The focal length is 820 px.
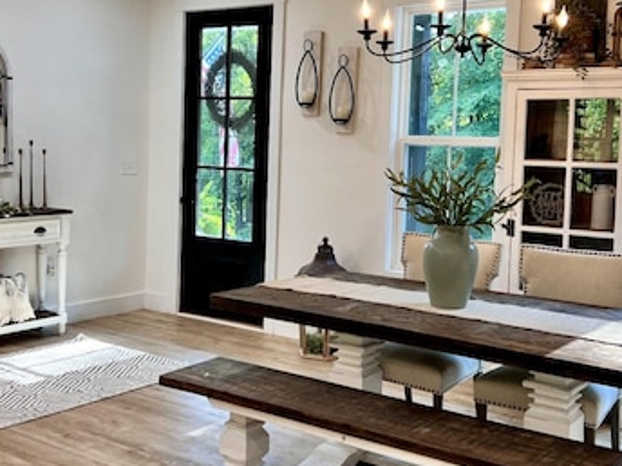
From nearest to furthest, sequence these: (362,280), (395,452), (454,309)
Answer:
(395,452), (454,309), (362,280)

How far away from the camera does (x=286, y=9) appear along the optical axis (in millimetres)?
5615

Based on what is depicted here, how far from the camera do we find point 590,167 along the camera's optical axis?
4227mm

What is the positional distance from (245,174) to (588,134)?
262cm

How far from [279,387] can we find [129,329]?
116 inches

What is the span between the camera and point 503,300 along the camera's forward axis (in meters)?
3.46

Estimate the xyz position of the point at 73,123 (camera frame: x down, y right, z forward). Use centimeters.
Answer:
(-79, -172, 584)

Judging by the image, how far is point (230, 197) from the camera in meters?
6.11

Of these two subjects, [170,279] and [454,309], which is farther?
[170,279]

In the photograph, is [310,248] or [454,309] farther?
[310,248]

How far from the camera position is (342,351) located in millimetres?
3554

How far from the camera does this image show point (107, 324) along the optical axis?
19.7 ft

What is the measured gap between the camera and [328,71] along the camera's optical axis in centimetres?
547

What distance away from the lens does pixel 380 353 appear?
360 centimetres

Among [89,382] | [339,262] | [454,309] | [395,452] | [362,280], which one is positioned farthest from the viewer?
[339,262]

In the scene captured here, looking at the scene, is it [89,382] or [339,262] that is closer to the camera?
[89,382]

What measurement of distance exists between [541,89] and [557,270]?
1.09m

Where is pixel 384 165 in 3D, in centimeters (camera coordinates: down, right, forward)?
(-44, 47, 529)

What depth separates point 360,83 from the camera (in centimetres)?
534

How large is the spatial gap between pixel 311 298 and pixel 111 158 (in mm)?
3263

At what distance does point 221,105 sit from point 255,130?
400mm

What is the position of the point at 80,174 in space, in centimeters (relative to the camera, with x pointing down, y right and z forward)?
(-43, -169, 595)

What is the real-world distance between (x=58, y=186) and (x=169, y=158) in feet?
3.03
